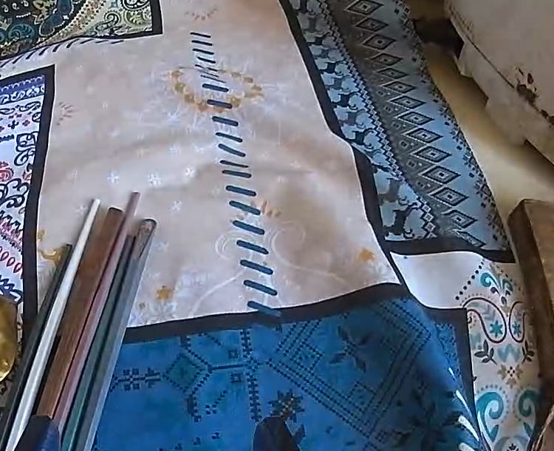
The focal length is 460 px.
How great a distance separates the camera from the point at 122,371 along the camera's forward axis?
172mm

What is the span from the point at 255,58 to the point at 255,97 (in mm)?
44

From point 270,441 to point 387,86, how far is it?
245 millimetres

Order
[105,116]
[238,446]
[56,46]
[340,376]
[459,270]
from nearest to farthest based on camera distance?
[238,446] → [340,376] → [459,270] → [105,116] → [56,46]

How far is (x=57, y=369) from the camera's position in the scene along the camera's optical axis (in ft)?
0.535

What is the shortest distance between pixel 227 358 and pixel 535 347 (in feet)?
0.502

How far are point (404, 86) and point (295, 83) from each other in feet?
0.242

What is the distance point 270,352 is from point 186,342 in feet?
0.116

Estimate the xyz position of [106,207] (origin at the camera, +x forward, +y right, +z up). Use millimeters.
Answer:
(210, -81, 10)

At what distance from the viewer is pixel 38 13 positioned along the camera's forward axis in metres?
0.300

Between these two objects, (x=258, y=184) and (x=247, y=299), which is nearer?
(x=247, y=299)

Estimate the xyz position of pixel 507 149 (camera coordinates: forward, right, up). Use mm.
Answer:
(267, 152, 54)

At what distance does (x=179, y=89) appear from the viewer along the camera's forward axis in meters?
0.256

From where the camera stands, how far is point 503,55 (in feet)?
0.777

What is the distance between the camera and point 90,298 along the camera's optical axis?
18.2 centimetres

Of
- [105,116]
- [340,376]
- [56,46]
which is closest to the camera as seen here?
[340,376]

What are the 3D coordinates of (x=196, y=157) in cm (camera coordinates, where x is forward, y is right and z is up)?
(23.3, -4.0, 3.6)

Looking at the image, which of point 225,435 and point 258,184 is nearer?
point 225,435

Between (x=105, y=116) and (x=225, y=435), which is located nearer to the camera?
(x=225, y=435)

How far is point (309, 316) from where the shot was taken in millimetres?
193

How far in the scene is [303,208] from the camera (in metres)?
0.217

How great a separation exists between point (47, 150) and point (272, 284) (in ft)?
0.481

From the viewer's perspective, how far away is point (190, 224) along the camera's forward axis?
0.695 ft
